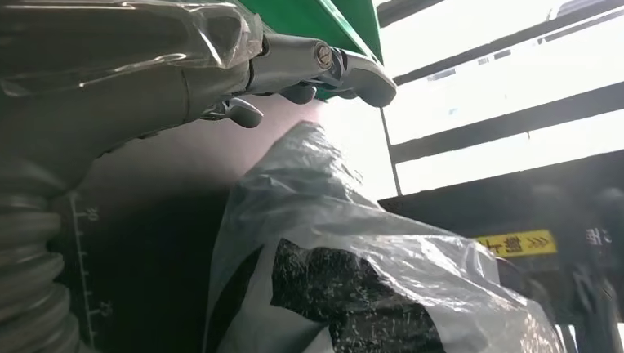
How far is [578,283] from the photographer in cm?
32.7

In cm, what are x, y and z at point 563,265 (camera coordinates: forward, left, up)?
(33.4, -24.0, -8.5)

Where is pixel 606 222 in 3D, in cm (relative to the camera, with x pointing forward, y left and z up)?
(32.0, -26.8, -4.2)

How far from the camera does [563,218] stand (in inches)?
13.24

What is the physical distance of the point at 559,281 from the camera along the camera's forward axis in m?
0.334

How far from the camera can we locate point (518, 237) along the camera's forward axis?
35.3 centimetres

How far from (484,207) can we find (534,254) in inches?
2.51

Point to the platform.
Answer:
[90,265]

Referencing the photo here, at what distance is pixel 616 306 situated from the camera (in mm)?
312

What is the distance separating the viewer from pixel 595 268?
0.321 metres

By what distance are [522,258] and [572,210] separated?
0.064m

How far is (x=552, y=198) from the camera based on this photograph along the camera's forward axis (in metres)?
0.341

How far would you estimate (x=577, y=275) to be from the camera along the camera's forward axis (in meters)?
0.328

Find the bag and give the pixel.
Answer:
[351,301]
